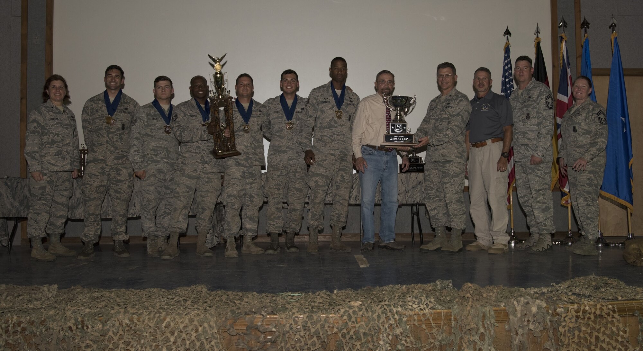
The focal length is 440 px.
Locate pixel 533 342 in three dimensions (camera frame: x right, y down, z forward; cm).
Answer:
(106, 84, 222)

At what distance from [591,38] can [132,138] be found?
605cm

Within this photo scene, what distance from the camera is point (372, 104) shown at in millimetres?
4449

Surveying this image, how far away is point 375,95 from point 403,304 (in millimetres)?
2787

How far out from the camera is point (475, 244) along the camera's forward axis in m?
4.48

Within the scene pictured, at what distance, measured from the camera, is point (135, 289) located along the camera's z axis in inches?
101

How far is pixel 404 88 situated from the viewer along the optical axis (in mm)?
6109

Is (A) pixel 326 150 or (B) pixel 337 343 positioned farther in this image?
(A) pixel 326 150

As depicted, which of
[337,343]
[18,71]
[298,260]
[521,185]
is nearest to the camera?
[337,343]

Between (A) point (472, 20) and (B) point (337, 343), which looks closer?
(B) point (337, 343)

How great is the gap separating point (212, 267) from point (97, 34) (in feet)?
13.1

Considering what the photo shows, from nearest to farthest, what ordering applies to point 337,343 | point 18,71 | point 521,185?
point 337,343 → point 521,185 → point 18,71

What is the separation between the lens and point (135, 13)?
5863 mm

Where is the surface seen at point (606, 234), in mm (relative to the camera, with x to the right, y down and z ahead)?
(3936, 819, 6113)

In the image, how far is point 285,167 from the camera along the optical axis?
455 cm

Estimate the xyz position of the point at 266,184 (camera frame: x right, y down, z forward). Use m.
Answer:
(-0.58, 0.10, 4.62)

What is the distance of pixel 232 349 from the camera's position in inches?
85.0

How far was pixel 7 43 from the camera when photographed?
575 cm

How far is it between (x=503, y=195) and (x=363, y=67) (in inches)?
105

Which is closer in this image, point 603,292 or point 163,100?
point 603,292

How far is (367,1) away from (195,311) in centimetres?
513

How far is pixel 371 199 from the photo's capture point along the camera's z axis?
446 centimetres

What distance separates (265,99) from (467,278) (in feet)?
12.7
